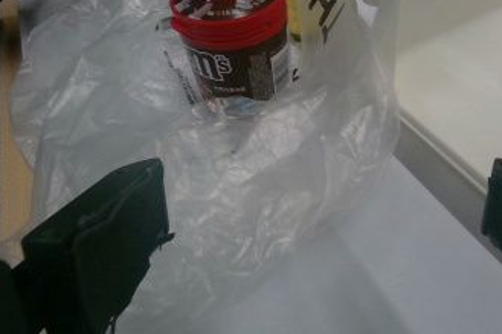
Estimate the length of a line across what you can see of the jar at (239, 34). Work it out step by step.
Real size ~ 5.7 cm
Edges: (180, 34), (286, 34)
Size in pixels = 286 - 180 = 106 px
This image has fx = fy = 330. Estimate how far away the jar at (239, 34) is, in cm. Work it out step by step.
Depth = focal length * real size / size in pixels = 330 * 5.7 / 106 = 17.7 cm
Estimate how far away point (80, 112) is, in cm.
17.9
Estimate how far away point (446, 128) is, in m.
0.21
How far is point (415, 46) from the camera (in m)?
0.25
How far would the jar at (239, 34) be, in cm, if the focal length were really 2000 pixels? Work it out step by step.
Depth = focal length * real size / size in pixels = 2000 * 5.7 / 106 = 107.5 cm
